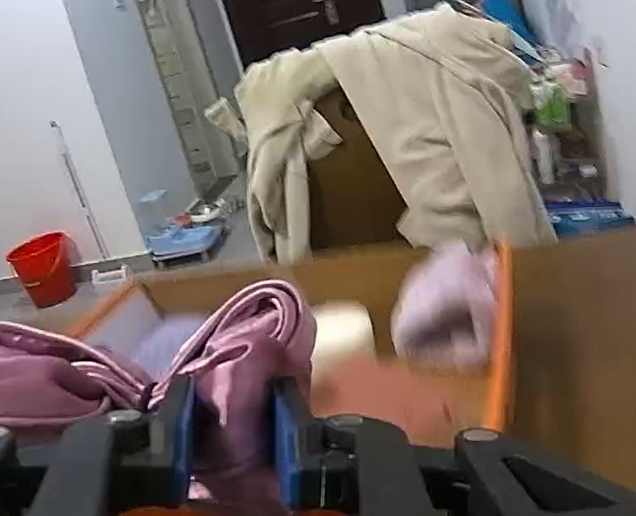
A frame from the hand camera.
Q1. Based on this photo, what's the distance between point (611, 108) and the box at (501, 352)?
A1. 1.59 meters.

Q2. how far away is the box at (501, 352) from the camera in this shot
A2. 0.31 meters.

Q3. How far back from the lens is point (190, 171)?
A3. 3.60 meters.

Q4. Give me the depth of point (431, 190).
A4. 1.03 meters.

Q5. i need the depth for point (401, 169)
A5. 1.05 meters.

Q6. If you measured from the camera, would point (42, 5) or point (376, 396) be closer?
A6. Point (376, 396).

